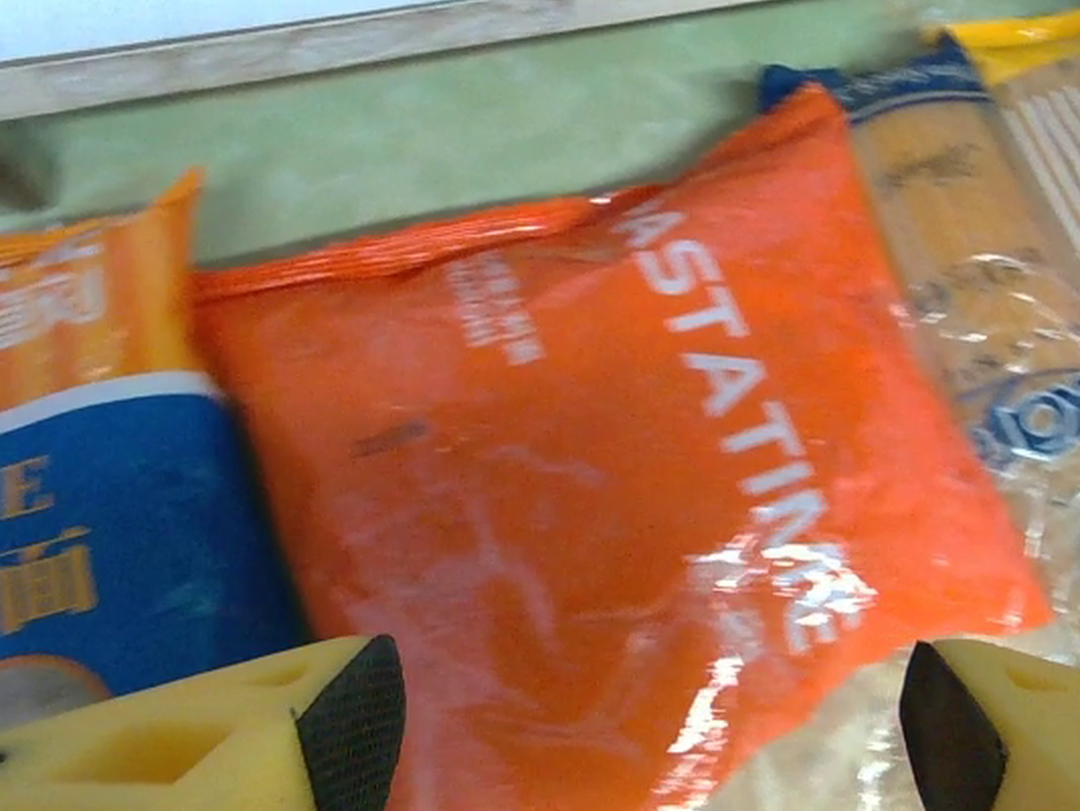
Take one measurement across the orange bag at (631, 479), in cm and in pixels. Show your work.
Actual span ≈ 14.8 cm
Edge pixels: (306, 600), (921, 373)
Apparent span = sqrt((921 - 306)^2 + (600 - 373)^2) = 656 px
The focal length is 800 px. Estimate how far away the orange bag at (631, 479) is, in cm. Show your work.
Distance from the camera = focal length * actual span / apparent span = 800 * 14.8 / 656 = 18.0 cm
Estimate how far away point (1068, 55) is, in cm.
26.8
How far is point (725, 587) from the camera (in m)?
0.163
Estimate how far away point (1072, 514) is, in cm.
21.0
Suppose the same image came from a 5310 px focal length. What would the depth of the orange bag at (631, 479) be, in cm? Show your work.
Distance from the camera = focal length * actual span / apparent span = 5310 * 14.8 / 656 = 119.8 cm
